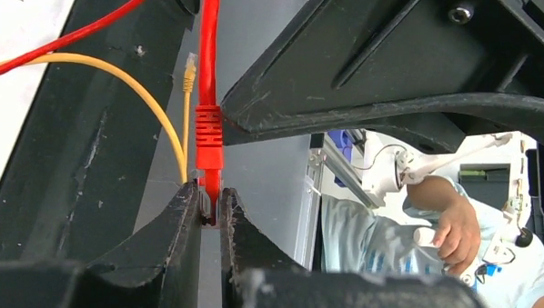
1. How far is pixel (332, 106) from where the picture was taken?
0.132 m
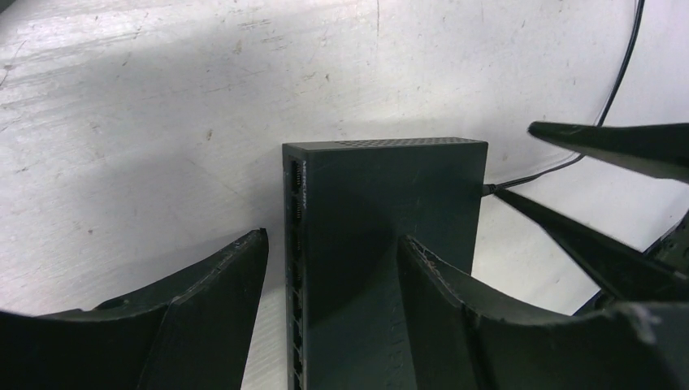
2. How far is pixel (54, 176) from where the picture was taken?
0.111 m
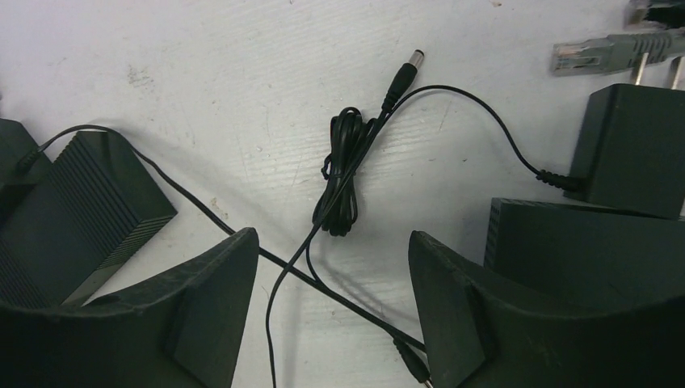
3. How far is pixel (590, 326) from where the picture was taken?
0.044 m
